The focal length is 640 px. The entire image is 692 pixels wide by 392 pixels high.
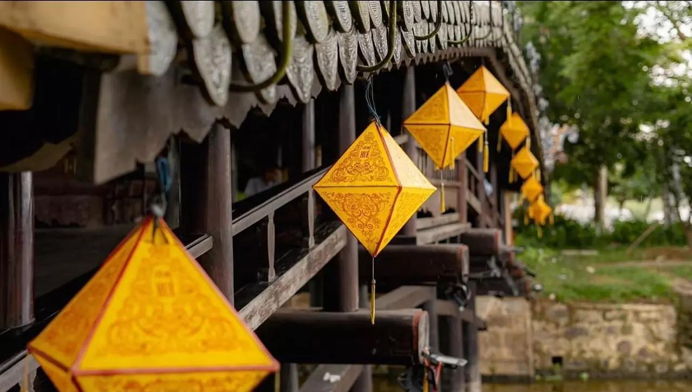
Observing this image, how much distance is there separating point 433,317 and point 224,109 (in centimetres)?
583

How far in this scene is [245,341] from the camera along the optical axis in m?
1.37

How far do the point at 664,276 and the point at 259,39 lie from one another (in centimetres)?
1485

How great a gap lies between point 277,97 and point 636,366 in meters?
13.8

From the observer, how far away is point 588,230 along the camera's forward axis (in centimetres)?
2039

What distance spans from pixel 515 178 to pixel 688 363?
546 centimetres

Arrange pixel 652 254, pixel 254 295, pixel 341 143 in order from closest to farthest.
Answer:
pixel 254 295 < pixel 341 143 < pixel 652 254

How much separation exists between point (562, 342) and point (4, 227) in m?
13.2

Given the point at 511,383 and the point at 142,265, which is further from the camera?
the point at 511,383

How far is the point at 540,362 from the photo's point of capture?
13758 millimetres

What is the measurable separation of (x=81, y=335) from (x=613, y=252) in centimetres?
1897

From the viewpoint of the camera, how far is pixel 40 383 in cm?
192

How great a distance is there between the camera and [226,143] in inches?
92.4

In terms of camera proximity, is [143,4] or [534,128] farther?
[534,128]

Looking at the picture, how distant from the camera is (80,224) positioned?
7.89 m

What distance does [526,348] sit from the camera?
13641 millimetres

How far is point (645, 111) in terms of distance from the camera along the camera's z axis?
13.3m

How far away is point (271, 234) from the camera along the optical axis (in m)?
2.82

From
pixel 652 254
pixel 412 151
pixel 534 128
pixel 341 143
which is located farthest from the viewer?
pixel 652 254

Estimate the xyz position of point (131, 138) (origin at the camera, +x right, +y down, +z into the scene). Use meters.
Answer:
(-0.41, -0.11, 1.24)

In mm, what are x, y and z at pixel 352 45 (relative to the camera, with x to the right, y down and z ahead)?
(23, -508, 2174)

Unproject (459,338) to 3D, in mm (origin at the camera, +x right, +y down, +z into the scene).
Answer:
(1466, 1828, 8273)

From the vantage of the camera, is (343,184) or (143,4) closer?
(143,4)
